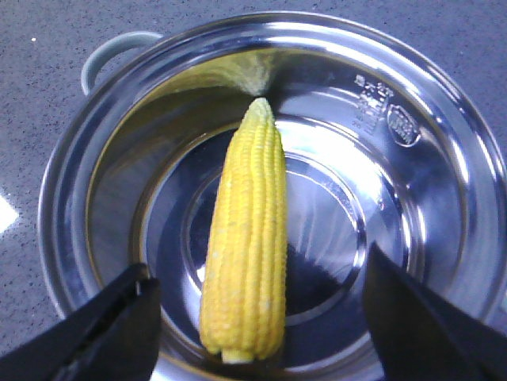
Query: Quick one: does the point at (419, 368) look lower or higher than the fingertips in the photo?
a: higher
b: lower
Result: b
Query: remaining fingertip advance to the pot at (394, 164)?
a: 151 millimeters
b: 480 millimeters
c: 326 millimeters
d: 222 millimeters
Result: a
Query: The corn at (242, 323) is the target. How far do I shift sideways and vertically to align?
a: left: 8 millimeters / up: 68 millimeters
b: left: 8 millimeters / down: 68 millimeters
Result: b
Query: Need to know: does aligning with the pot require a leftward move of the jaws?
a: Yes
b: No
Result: b
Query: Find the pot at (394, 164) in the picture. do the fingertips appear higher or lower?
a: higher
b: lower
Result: b
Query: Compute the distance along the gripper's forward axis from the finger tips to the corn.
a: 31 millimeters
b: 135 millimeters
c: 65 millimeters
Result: c
